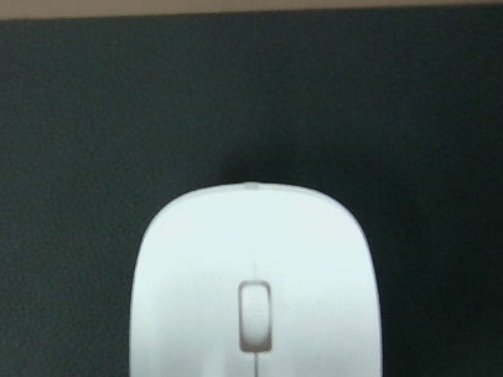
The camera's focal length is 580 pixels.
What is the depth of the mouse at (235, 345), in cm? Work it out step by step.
Real span ≈ 5.6 cm
Edges: (130, 345), (379, 345)
Span in the image = 379 − 130 = 249 px
Distance = focal length × real span / span in the image = 580 × 5.6 / 249 = 13.0 cm
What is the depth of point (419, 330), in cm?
16.9
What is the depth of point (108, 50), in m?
0.160
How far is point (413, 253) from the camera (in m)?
0.166
